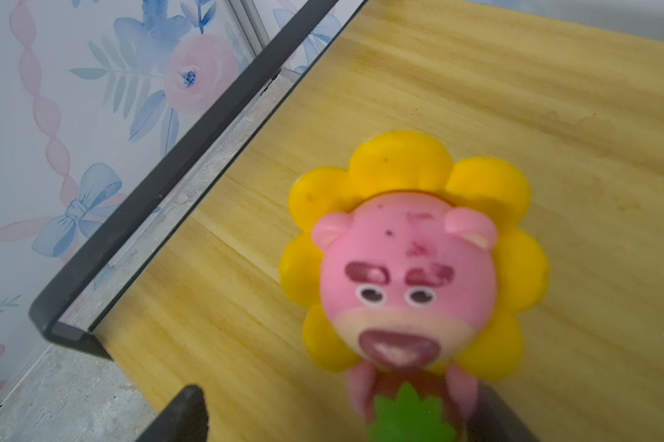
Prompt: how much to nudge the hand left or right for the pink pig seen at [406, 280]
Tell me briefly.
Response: Close to 1.6 cm to the right.

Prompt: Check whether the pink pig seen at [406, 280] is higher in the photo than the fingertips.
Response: Yes.

